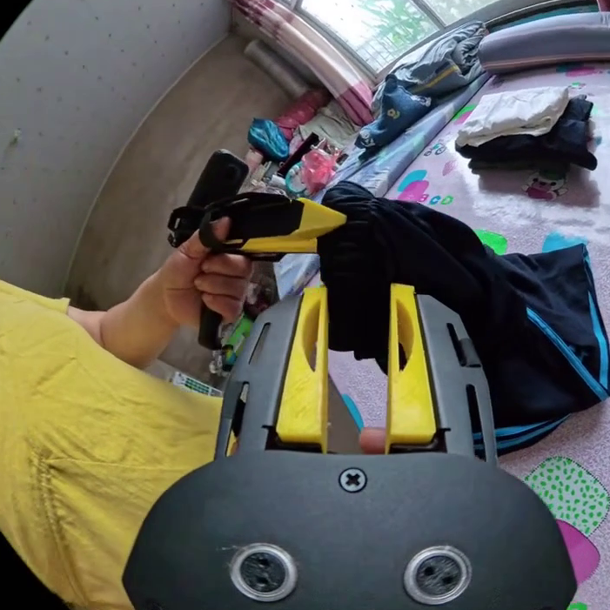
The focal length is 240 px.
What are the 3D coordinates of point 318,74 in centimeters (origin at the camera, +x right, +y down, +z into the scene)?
(1.7, -239.9, 187.0)

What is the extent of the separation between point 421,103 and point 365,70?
64.94 inches

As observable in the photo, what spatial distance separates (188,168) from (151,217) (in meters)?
0.80

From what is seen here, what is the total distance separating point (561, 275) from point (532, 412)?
9.44 inches

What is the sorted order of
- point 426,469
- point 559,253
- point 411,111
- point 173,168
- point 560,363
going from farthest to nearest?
point 173,168 → point 411,111 → point 559,253 → point 560,363 → point 426,469

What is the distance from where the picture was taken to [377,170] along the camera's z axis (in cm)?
101.6

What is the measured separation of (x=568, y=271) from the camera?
241mm

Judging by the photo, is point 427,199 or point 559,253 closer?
point 559,253

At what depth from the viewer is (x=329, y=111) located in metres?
2.25

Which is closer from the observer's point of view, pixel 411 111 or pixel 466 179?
pixel 466 179

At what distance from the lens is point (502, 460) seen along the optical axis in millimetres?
219

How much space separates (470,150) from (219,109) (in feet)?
10.74

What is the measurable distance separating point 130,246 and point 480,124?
3.88 metres

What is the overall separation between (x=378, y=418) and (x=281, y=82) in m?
3.65

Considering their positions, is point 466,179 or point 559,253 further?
point 466,179

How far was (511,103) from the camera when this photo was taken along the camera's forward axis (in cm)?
33.4

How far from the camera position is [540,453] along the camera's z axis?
18.3cm

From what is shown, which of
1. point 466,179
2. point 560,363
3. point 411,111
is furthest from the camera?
point 411,111

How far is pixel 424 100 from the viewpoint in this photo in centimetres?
91.8

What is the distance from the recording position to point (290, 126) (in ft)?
7.81

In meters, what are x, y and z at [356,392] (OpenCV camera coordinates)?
(0.111, 0.199, 0.529)

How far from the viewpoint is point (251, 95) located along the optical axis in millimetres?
2454

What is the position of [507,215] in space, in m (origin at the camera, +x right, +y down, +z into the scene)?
(0.448, -0.199, 0.398)
